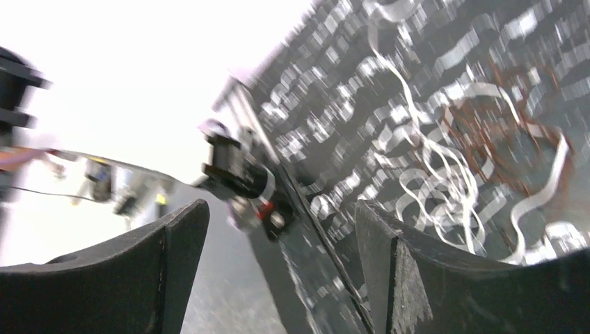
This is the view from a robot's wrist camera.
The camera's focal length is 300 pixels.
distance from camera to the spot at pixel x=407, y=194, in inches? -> 14.5 in
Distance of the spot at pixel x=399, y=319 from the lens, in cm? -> 8.9 cm
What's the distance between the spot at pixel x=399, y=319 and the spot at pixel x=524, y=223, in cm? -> 26.9 cm
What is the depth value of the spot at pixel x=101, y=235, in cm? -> 103.8 cm
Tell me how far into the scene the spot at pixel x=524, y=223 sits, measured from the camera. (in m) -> 0.283 m
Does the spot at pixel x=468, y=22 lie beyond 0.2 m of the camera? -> yes
